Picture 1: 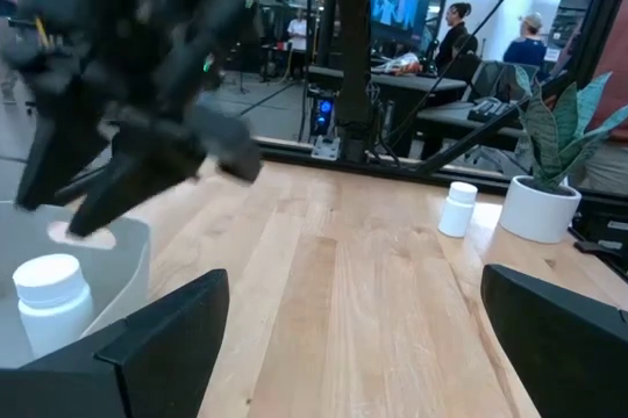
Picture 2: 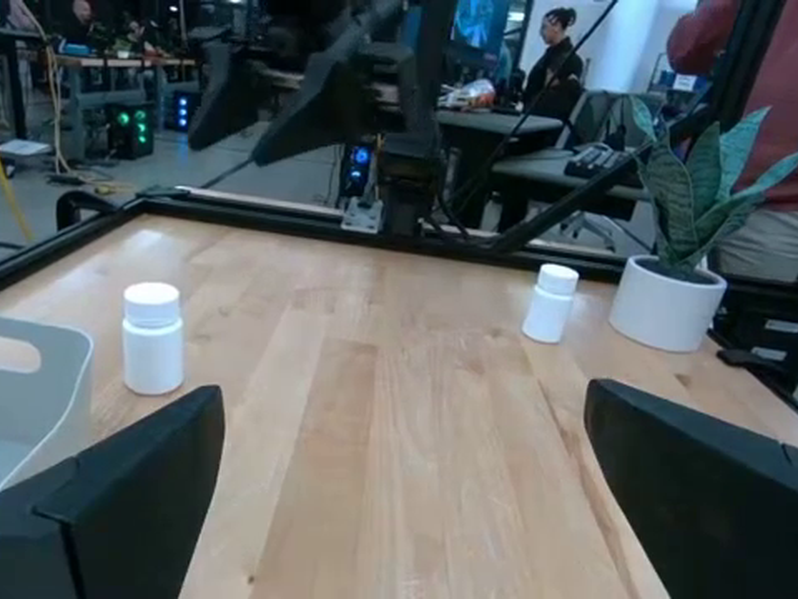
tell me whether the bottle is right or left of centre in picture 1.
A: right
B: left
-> B: left
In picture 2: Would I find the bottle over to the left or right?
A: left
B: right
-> A: left
